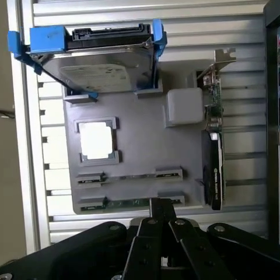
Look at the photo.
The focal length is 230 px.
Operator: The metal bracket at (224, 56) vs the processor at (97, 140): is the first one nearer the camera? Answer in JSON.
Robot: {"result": true}
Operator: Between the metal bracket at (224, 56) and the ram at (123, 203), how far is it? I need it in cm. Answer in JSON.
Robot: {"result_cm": 22.2}
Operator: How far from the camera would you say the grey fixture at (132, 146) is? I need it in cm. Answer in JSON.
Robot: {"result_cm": 32.8}
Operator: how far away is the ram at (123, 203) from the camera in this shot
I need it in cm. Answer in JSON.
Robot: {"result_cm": 31.9}
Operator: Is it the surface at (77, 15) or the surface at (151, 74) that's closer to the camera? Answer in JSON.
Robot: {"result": "surface at (151, 74)"}
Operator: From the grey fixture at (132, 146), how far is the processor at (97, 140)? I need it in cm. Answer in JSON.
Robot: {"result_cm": 4.9}
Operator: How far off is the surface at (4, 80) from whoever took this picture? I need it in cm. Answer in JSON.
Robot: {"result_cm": 121.4}
